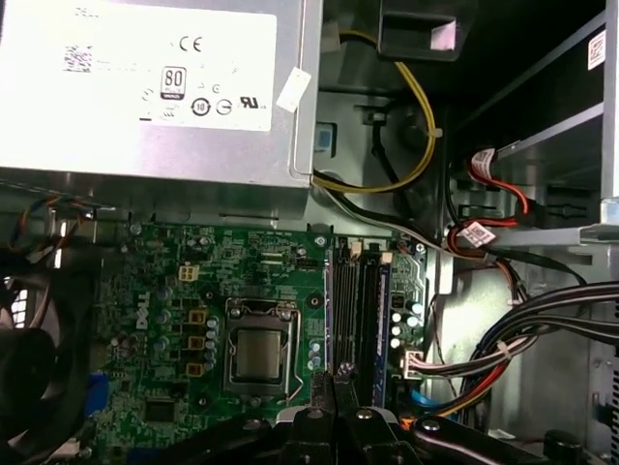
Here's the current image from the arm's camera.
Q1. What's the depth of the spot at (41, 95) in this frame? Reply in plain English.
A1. Close to 13.3 cm.

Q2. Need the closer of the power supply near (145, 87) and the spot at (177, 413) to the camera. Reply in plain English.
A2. The power supply near (145, 87), it seems.

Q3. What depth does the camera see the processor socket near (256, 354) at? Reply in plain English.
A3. About 26.8 cm from the camera.

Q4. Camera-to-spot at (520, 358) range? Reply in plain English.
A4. Around 29.9 cm.

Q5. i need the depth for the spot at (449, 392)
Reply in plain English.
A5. Depth: 27.8 cm.

